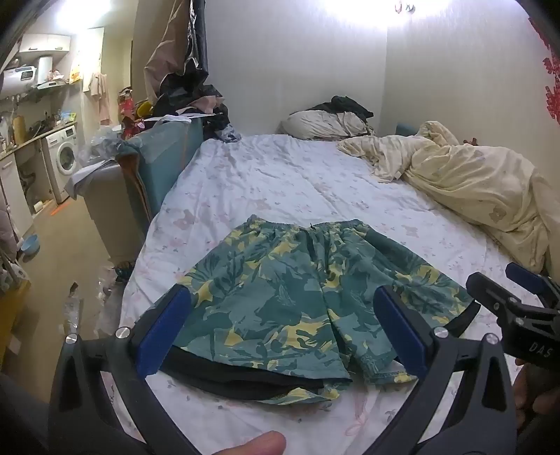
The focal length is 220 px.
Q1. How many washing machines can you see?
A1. I can see one washing machine.

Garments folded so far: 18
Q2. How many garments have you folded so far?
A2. 18 garments

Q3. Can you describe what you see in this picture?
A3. I see a camouflage-patterned garment spread out on a bed with a white sheet, with my blue-padded grippers in front of it, a cream blanket bunched up at the far right, and a washing machine off to the left.

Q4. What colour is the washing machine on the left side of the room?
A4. White

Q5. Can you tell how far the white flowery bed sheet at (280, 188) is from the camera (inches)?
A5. I'd say 27.8in.

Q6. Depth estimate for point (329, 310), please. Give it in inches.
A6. Maybe 12.4in.

